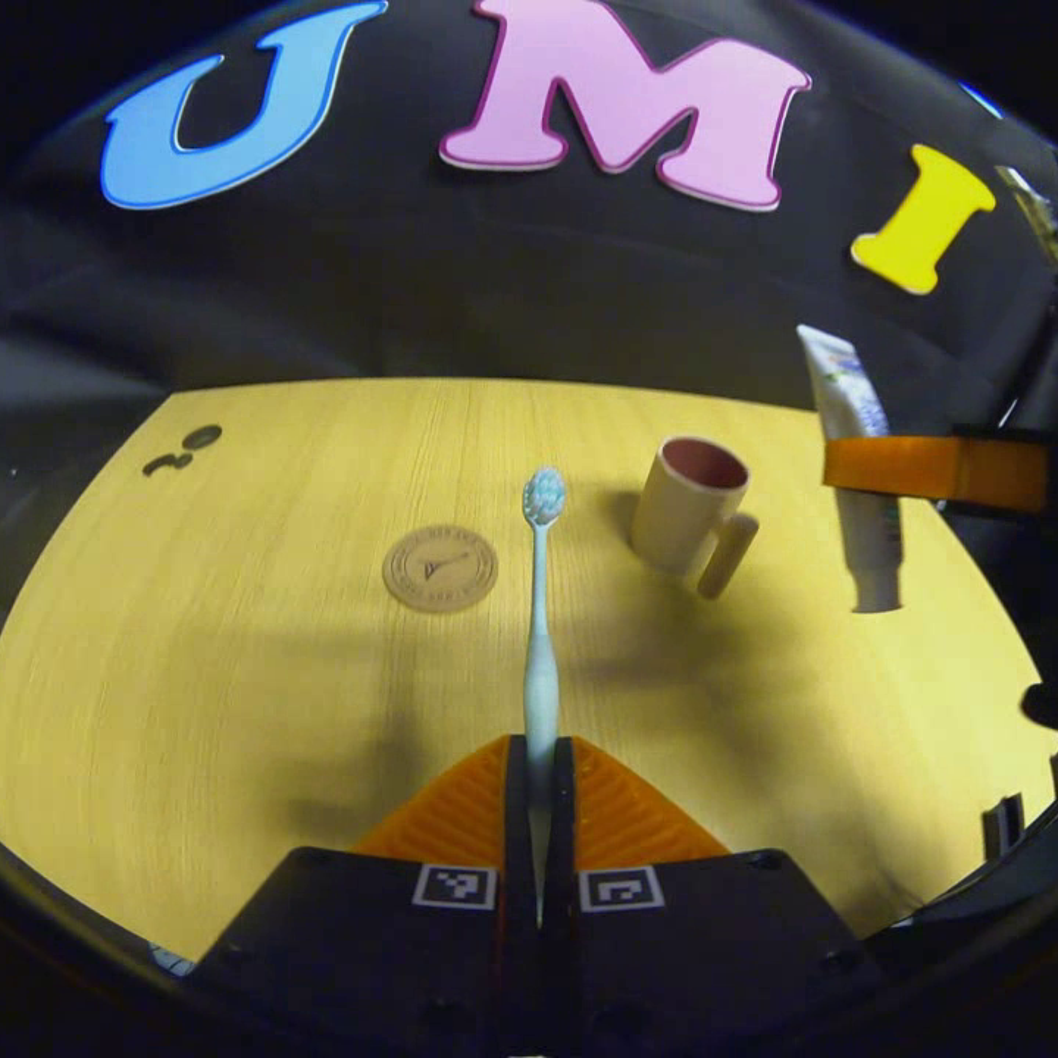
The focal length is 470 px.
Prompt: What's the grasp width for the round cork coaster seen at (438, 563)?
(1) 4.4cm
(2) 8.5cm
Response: (2)

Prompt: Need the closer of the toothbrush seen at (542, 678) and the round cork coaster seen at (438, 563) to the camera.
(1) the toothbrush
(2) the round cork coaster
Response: (1)

